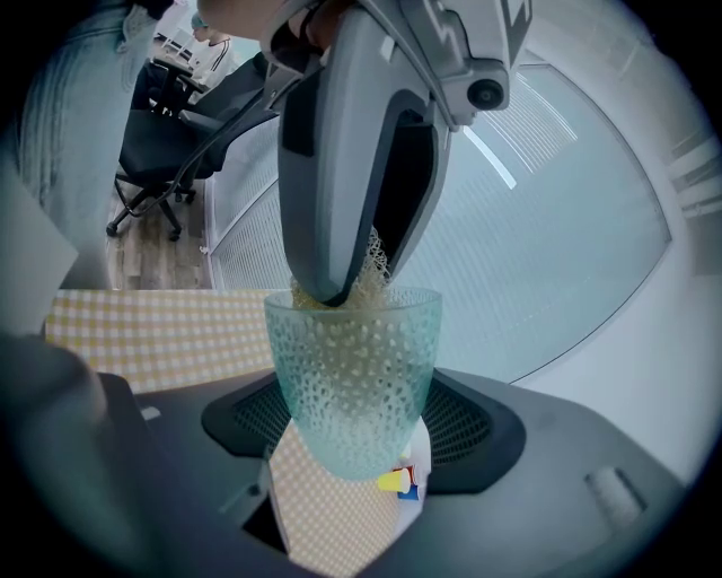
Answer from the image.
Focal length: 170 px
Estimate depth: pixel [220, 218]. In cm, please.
85.7
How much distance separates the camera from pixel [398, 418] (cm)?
6.4
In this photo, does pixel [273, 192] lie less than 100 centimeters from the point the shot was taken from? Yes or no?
yes
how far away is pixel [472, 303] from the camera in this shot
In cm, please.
42.8
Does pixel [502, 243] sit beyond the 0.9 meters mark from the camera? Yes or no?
no
